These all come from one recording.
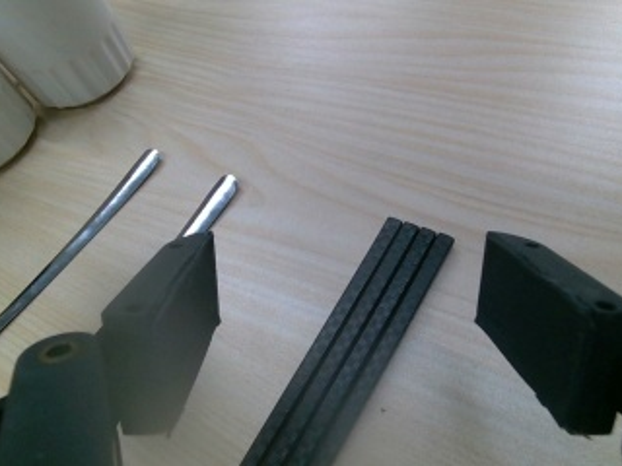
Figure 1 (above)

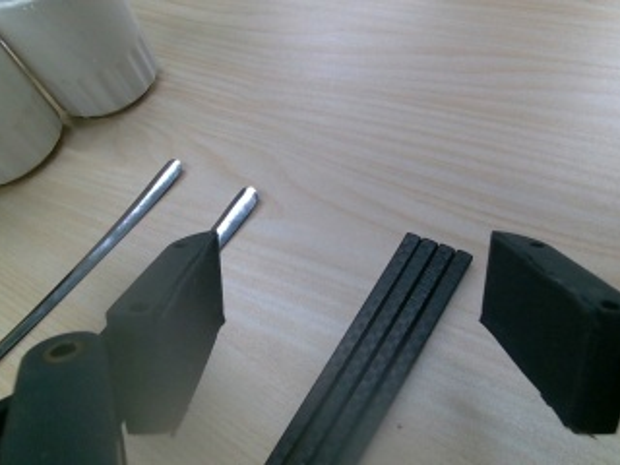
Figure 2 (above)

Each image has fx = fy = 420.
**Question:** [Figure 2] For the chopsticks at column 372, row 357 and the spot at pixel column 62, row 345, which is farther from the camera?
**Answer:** The chopsticks at column 372, row 357

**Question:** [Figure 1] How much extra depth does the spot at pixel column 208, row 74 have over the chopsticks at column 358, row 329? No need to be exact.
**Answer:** Roughly 9 cm

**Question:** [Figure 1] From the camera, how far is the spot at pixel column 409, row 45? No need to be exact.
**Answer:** Roughly 22 cm

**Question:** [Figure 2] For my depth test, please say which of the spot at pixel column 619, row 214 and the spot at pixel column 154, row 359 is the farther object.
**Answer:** The spot at pixel column 619, row 214

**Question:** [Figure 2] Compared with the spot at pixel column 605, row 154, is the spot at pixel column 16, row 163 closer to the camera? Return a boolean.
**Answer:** False

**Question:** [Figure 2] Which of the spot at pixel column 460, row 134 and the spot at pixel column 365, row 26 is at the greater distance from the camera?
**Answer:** The spot at pixel column 365, row 26

